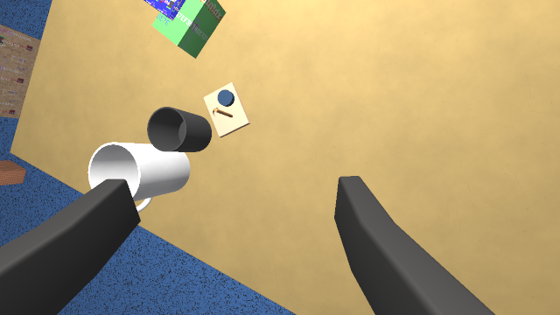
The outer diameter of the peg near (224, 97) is 26 millimeters.
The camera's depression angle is 78 deg.
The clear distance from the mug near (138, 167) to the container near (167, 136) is 6 millimeters.
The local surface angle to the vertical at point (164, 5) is 65 deg.
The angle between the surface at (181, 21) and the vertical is 90 deg.
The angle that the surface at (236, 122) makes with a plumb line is 88 deg.
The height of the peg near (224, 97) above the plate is 10 millimeters.
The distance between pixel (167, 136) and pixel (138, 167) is 94 millimeters.
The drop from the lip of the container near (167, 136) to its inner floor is 71 millimeters.
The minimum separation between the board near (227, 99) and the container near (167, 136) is 11 millimeters.
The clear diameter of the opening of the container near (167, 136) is 63 millimeters.
